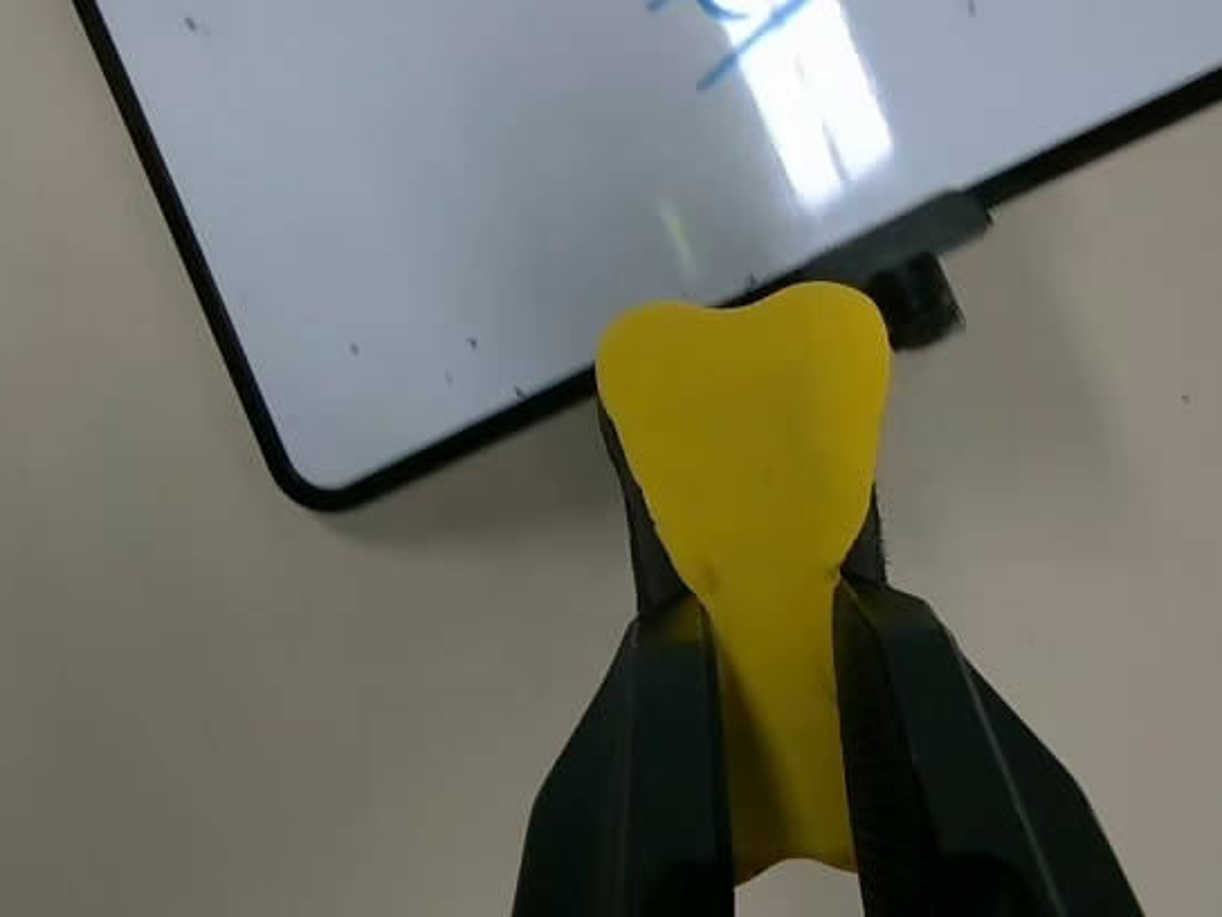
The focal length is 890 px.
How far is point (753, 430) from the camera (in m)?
0.097
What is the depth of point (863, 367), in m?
0.103
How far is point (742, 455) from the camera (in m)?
0.096
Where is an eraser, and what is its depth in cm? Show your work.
Pixel: (742, 428)
Edge pixels: (737, 309), (811, 857)
Apparent size = √((811 − 737)² + (857 − 309)²) = 553 px
Physical size ≈ 6.0 cm
Depth = focal length × physical size ÷ apparent size = 890 × 6.0 ÷ 553 = 9.7 cm
